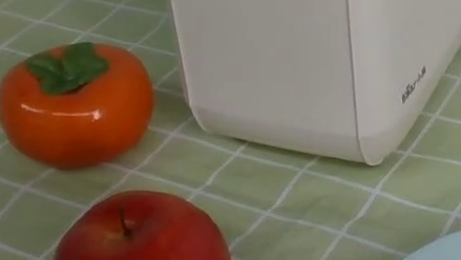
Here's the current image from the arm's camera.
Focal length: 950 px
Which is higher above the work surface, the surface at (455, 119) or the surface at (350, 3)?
surface at (350, 3)
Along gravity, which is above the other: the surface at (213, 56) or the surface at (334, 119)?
surface at (213, 56)
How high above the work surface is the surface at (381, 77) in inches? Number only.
2.9
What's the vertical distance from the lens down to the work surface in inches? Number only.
13.5
